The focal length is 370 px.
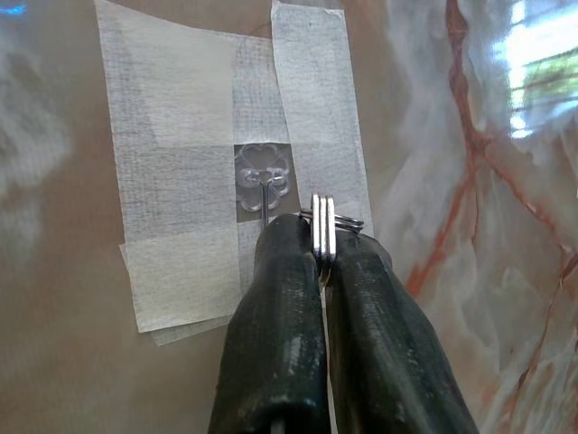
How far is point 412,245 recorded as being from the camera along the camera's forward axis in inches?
6.83

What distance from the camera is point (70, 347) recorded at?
0.330ft

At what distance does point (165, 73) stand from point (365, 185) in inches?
3.42

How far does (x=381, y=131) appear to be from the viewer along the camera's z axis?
0.155m

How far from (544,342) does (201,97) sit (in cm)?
29.4

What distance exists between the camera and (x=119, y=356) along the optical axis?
108 mm

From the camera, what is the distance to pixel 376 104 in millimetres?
152

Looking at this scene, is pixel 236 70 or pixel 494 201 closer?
pixel 236 70

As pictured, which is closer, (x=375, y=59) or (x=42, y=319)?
(x=42, y=319)

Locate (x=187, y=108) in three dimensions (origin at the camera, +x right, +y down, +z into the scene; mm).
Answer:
(-32, -31, 111)

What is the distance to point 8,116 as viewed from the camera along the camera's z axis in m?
0.089

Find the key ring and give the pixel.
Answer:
(321, 228)

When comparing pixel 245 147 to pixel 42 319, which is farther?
pixel 245 147

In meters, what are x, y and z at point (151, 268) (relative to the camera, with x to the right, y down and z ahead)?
(-0.043, 0.017, 0.110)

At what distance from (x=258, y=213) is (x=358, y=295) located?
0.066 metres

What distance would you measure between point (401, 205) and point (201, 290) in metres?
0.097

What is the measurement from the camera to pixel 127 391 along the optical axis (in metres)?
0.110

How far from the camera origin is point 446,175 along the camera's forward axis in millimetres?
182

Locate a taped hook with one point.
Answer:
(263, 172)
